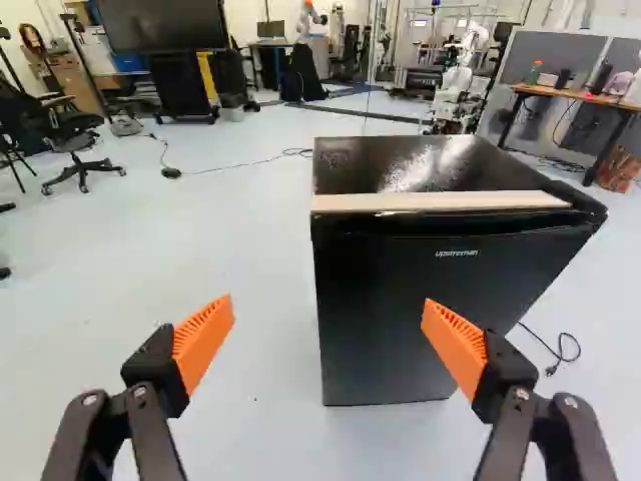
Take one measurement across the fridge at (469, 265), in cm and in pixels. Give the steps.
Real span ≈ 44.6 cm
Endpoints: (314, 272), (568, 262)
Span in the image = √((568 − 314)² + (272 − 262)²) = 254 px
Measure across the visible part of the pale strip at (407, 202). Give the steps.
Real span ≈ 41.6 cm
Endpoints: (310, 204), (560, 199)
Span in the image = √((560 − 310)² + (204 − 199)²) = 250 px
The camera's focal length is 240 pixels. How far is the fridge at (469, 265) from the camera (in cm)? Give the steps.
Distance from the camera = focal length × real span / span in the image = 240 × 44.6 / 254 = 42.1 cm
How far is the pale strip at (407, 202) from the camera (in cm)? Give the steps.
Distance from the camera = focal length × real span / span in the image = 240 × 41.6 / 250 = 39.9 cm
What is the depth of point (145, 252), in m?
1.418
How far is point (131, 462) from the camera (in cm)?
65.3
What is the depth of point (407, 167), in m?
0.498
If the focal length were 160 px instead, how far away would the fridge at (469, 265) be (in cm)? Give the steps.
Distance from the camera = focal length × real span / span in the image = 160 × 44.6 / 254 = 28.1 cm
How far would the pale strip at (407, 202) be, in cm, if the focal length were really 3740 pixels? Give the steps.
Distance from the camera = focal length × real span / span in the image = 3740 × 41.6 / 250 = 622.3 cm
